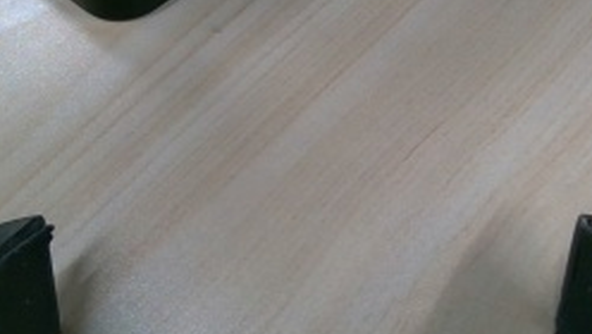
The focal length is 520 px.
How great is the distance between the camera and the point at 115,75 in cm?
12.2

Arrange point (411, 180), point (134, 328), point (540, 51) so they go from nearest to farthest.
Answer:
point (134, 328) → point (411, 180) → point (540, 51)

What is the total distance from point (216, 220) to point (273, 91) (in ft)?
0.115

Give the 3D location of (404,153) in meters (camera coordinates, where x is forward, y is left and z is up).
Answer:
(0.116, -0.024, 0.003)

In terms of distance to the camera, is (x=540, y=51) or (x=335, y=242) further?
(x=540, y=51)

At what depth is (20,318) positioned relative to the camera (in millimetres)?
70

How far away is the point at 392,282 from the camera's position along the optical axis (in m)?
0.101

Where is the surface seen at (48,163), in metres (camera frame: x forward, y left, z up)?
(0.109, 0.054, 0.001)

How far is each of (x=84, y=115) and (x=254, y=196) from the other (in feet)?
0.143

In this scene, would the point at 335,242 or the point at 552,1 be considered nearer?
the point at 335,242

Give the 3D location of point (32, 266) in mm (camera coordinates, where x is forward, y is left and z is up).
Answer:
(73, 39, -15)

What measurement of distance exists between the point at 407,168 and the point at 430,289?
0.089 ft

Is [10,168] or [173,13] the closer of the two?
[10,168]

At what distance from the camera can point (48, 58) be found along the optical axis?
0.123 meters

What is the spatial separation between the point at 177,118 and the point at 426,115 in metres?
0.057

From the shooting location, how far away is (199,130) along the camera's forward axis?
0.379 ft

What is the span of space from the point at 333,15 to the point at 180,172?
0.059m

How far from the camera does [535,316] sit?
0.100m

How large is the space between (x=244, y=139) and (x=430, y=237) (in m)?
0.045

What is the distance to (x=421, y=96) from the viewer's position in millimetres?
125

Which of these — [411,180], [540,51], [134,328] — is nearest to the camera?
[134,328]

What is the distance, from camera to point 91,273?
0.097 m

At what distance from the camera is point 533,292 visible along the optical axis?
0.103m
